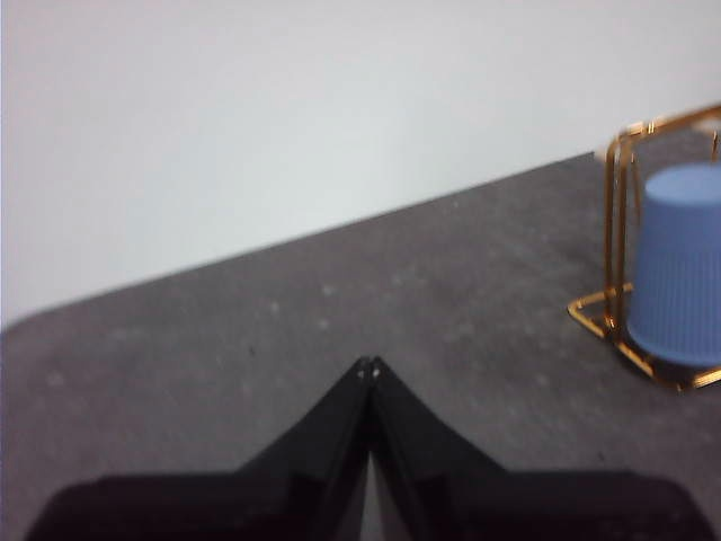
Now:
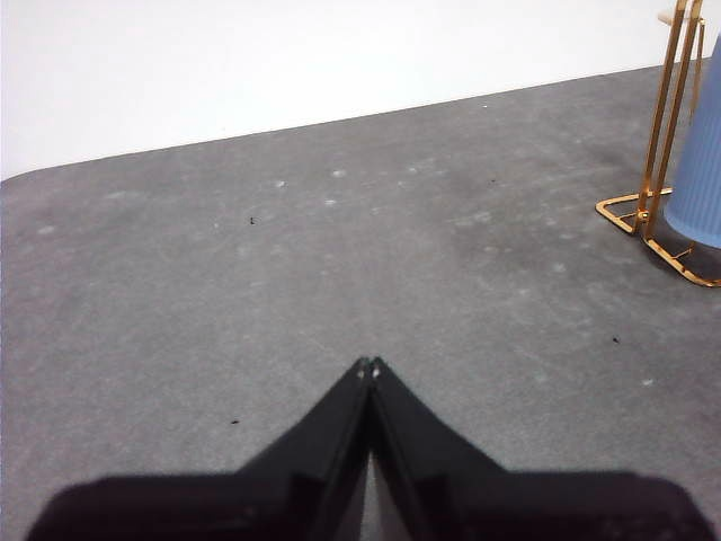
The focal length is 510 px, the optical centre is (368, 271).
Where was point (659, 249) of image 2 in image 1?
[630, 353]
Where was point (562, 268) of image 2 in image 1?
[545, 381]
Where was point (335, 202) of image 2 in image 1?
[328, 324]
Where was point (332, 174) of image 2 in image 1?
[323, 292]
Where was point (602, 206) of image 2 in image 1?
[573, 309]
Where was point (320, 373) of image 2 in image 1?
hidden
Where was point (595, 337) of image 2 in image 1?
[582, 455]
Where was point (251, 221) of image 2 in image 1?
[252, 352]
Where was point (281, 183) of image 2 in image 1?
[275, 306]
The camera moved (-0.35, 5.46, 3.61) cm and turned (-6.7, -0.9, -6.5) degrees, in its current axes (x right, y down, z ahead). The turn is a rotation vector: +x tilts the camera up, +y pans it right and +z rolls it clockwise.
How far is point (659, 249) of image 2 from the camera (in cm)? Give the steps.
Match in image 1: (630, 353)
Lens distortion: small
Corrected for the turn = (630, 353) rotated by (6.7, 0.9, 6.5) degrees = (629, 322)
Parallax in y = 322 - 249 = 73 px
Pixels from centre = 322 - 271 = 51 px
Depth = (focal length * move down - pixels from centre * move ahead) / parallax = (510 * 5.46 - 51 * 3.61) / 73 = (2784.6 - 184.11) / 73 = 2600.49 / 73 = 35.6 cm
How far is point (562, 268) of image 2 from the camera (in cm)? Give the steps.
Match in image 1: (545, 381)
Lens distortion: small
Corrected for the turn = (545, 381) rotated by (6.7, 0.9, 6.5) degrees = (540, 340)
Parallax in y = 340 - 268 = 72 px
Pixels from centre = 340 - 271 = 69 px
Depth = (focal length * move down - pixels from centre * move ahead) / parallax = (510 * 5.46 - 69 * 3.61) / 72 = (2784.6 - 249.09) / 72 = 2535.51 / 72 = 35.2 cm
